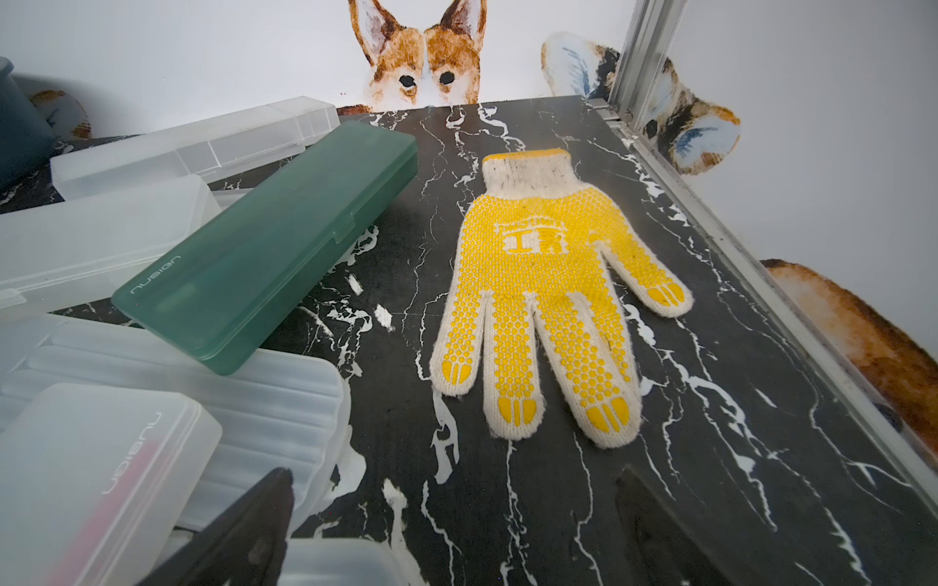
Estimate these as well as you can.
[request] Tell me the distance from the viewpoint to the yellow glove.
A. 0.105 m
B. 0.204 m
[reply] B.
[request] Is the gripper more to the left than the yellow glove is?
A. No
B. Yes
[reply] B.
